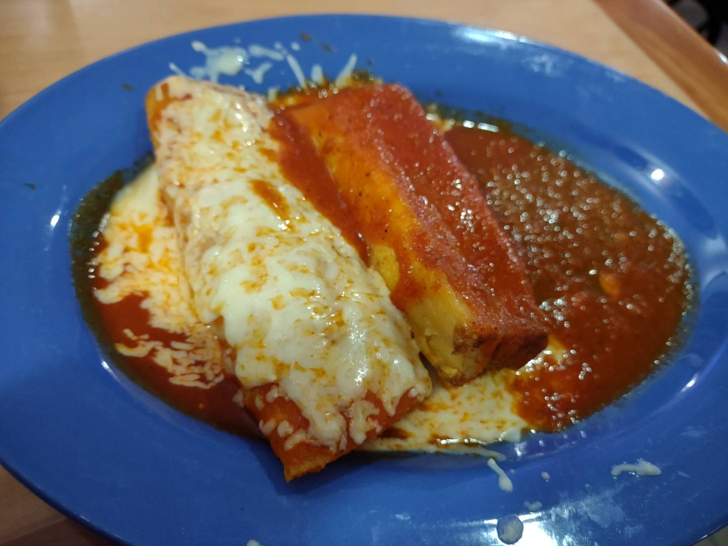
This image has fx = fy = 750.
* **real distance the melted white cheese at (279, 269) to the food on plate at (373, 273):** 3.9 cm
* **the food on plate at (373, 273) z-depth:** 26.9 cm
* **d(point (412, 222), point (682, 205)):** 12.7 cm
